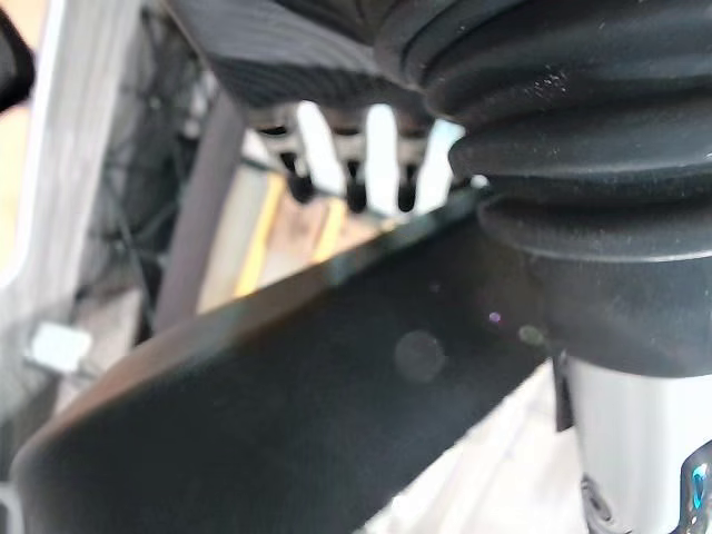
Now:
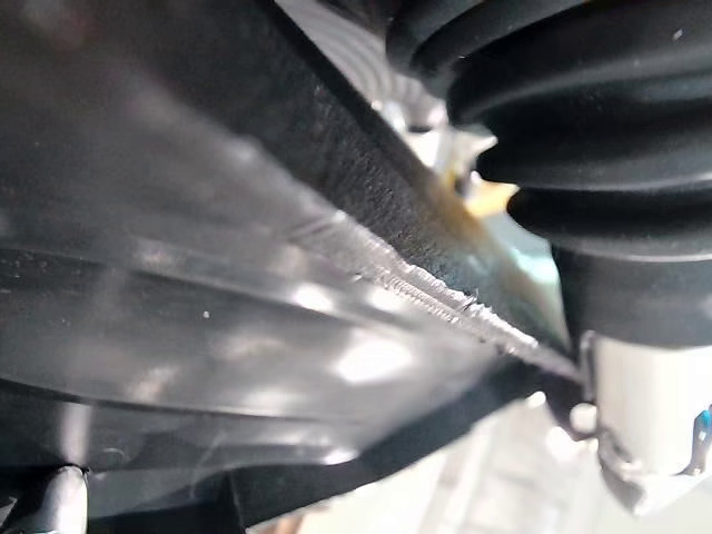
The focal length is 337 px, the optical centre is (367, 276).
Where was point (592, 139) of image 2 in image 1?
on the gripper
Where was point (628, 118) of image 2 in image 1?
on the gripper
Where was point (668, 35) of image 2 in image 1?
on the gripper
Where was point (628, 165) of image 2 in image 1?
on the gripper
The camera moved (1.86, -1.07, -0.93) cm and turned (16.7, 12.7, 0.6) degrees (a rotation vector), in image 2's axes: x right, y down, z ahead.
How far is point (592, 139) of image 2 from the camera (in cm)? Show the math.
In image 1: it moves with the camera, so can't triangulate
Estimated depth ≈ 5.8 cm
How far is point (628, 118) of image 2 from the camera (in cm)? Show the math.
In image 1: it moves with the camera, so can't triangulate
Estimated depth ≈ 5.5 cm
